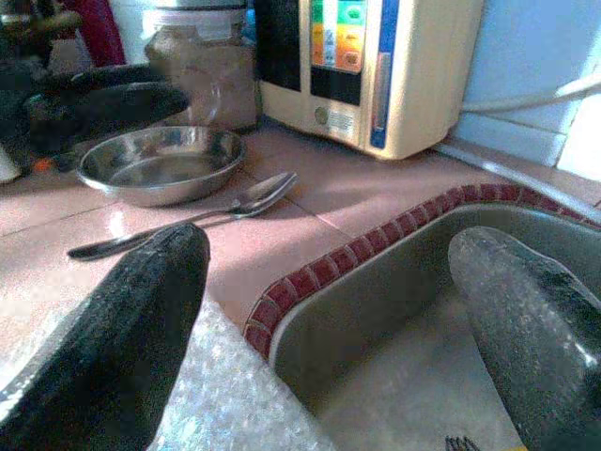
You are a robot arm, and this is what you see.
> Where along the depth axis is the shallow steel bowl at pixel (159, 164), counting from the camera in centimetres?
41.3 cm
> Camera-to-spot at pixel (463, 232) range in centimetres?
9.4 cm
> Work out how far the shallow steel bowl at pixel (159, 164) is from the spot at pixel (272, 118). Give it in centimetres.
17.4 cm
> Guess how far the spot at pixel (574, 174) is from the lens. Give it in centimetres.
39.4 cm
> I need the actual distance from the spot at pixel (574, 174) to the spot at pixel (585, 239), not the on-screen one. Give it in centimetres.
10.4 cm
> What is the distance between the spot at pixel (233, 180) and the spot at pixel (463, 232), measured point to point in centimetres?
30.8 cm
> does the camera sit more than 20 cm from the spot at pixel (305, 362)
yes
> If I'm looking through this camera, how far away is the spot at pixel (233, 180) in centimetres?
38.0 cm
